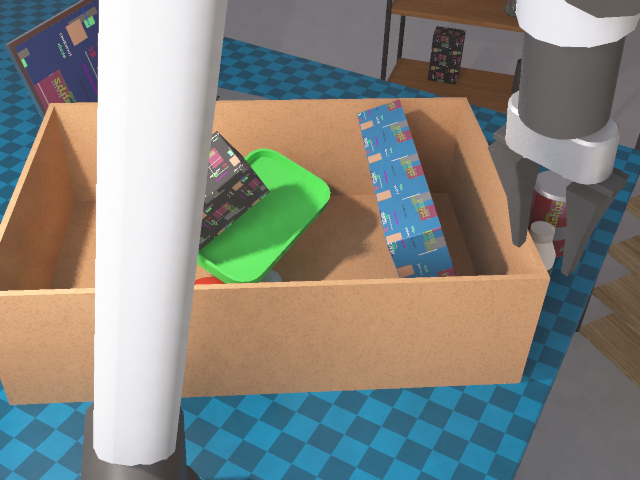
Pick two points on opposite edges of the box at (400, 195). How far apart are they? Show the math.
Physical size ≈ 6.3 cm
Edge pixels: (377, 203), (427, 187)
Size in the image = √((427 - 377)² + (203 - 187)²) = 52 px
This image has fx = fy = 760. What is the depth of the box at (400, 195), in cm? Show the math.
Depth = focal length · physical size / size in the image = 760 · 6.3 / 52 = 92.1 cm
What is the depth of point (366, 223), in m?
1.151
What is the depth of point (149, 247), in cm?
49.9
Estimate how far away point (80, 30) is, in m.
1.275
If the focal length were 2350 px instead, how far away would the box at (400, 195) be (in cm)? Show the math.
Depth = focal length · physical size / size in the image = 2350 · 6.3 / 52 = 284.7 cm
